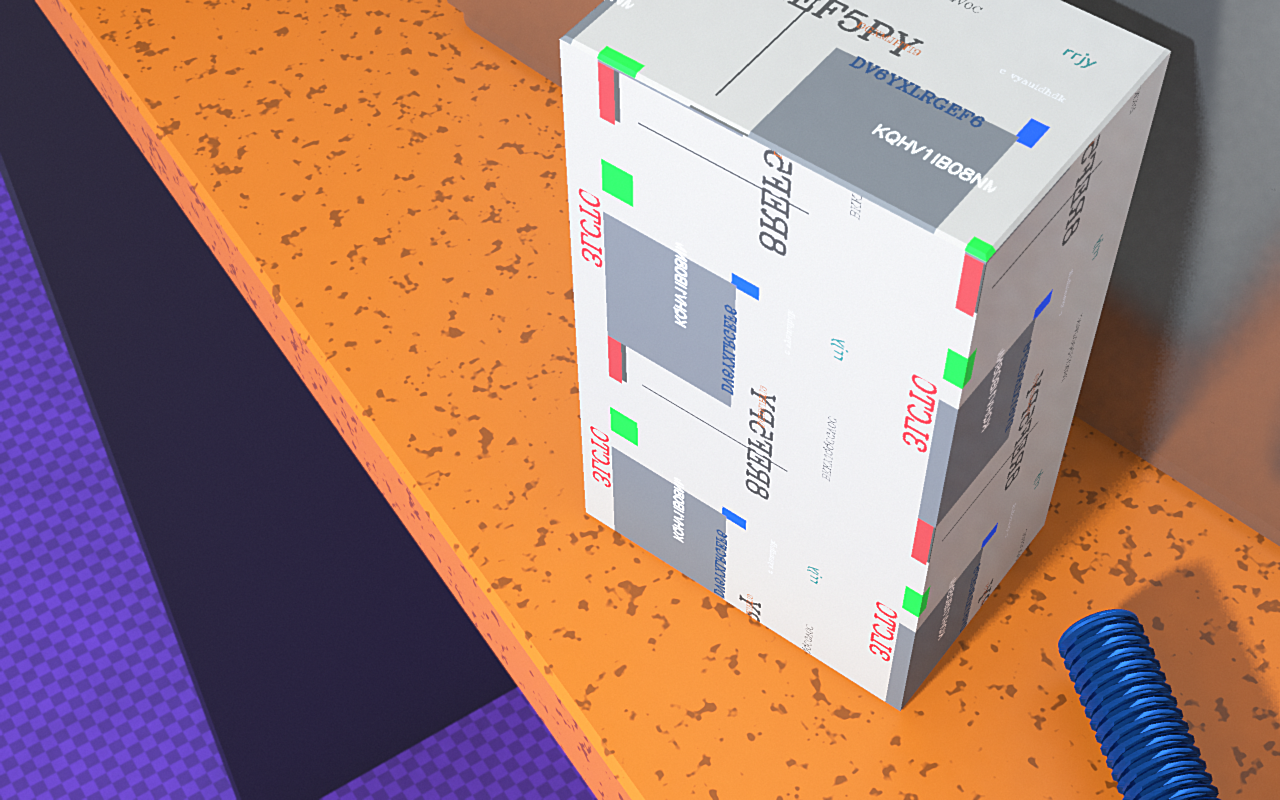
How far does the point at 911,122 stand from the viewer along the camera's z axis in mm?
356

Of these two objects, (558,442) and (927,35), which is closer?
(927,35)

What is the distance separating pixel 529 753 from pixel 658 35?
1.088 metres

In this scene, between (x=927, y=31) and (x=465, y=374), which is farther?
(x=465, y=374)

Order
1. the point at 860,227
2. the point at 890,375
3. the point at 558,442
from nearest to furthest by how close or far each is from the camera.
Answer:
the point at 860,227 < the point at 890,375 < the point at 558,442

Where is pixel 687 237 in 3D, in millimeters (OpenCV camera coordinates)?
(9, -32, 387)

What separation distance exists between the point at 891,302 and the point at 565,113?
0.076 m

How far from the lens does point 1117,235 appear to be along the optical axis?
40.4 centimetres

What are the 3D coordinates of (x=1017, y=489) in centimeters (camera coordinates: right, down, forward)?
(8.5, 2.0, 44.5)

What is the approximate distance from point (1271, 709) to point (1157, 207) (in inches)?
4.89

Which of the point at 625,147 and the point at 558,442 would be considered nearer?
the point at 625,147

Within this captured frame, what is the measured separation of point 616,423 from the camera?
455 millimetres

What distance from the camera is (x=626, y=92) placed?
369 millimetres

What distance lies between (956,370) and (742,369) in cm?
5.8

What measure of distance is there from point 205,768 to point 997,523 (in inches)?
41.68

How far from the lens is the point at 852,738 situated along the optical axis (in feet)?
1.496

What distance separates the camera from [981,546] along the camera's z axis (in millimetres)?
444

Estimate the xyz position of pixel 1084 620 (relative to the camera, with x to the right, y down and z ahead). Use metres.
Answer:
(0.100, 0.050, 0.447)

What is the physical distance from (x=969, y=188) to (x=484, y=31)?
0.924ft

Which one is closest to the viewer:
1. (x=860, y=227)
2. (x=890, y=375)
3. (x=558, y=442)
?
(x=860, y=227)

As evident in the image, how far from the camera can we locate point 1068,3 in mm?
393

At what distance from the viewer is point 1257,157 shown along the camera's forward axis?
0.386 metres

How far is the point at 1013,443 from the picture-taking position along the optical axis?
1.376 ft
